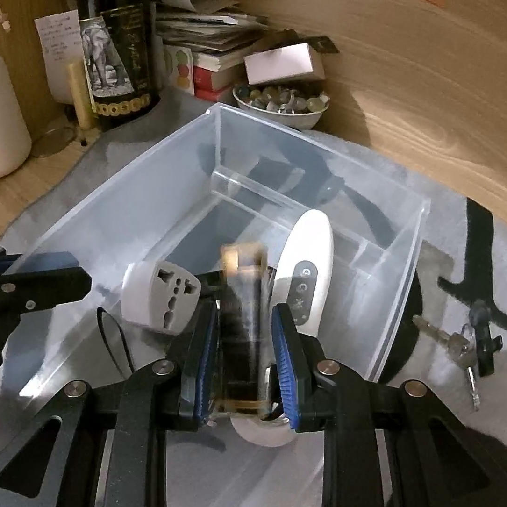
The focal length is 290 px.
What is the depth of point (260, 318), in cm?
12.0
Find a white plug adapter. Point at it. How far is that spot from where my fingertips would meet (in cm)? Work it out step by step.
Where the fingertips would meet: pixel (243, 323), depth ≈ 12.9 cm
White plug adapter: pixel (160, 292), depth ≈ 14.3 cm
Ahead = object depth - fingertip depth = 14.3 - 12.9 = 1.4 cm
Right of the fingertips ≈ -4.3 cm
Down from the fingertips ≈ -1.1 cm
Distance = √(ahead² + right² + down²) = √(1.4² + (-4.3)² + (-1.1)²) = 4.7 cm
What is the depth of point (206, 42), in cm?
23.7
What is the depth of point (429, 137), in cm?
27.9
